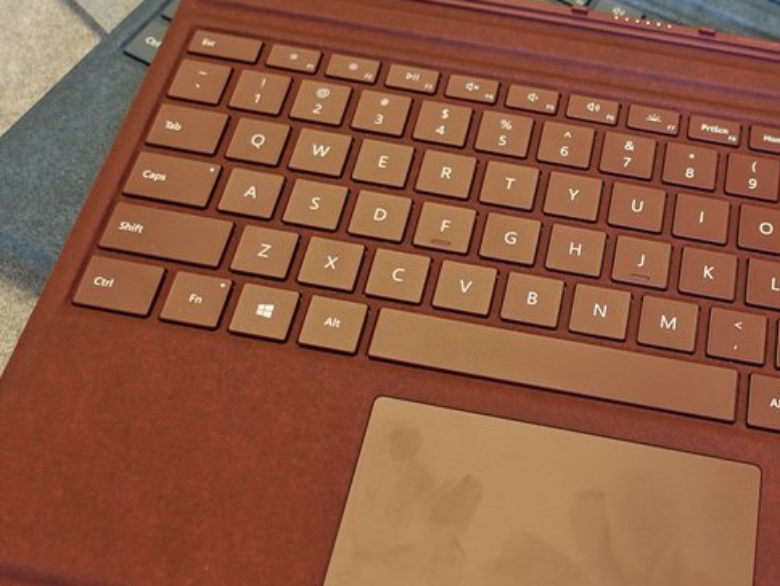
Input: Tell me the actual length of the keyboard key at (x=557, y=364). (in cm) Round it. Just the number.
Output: 10
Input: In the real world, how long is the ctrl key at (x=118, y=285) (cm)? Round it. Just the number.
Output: 2
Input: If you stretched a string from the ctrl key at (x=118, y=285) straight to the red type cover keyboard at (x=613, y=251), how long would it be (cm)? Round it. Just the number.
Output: 13
